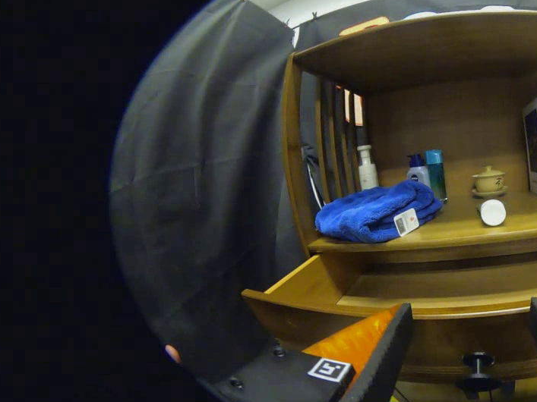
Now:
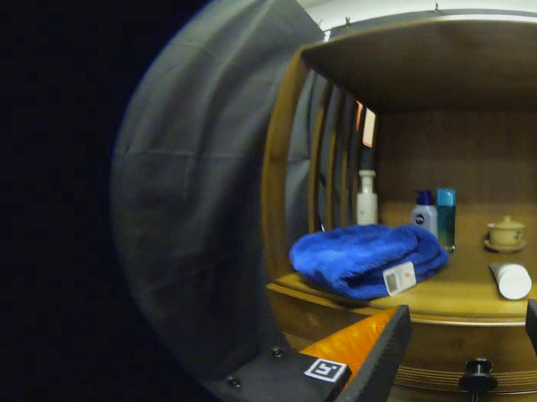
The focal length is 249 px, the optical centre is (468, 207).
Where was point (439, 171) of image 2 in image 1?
[425, 137]
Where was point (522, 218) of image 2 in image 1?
[501, 167]
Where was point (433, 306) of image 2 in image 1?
[433, 238]
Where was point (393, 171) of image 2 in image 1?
[385, 142]
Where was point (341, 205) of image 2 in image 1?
[347, 179]
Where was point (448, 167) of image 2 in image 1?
[432, 132]
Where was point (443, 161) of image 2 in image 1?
[427, 129]
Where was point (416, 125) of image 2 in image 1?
[399, 101]
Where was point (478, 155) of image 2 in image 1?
[456, 119]
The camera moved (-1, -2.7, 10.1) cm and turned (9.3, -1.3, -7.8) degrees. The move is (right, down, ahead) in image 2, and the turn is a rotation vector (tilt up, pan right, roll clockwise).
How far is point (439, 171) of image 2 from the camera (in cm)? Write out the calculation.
Same point in image 1: (425, 137)
Lens distortion: too large to triangulate
Depth by eye ≈ 60.5 cm
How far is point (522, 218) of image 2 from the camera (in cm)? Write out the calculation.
Same point in image 1: (501, 167)
Lens distortion: too large to triangulate
Depth by eye ≈ 59.8 cm
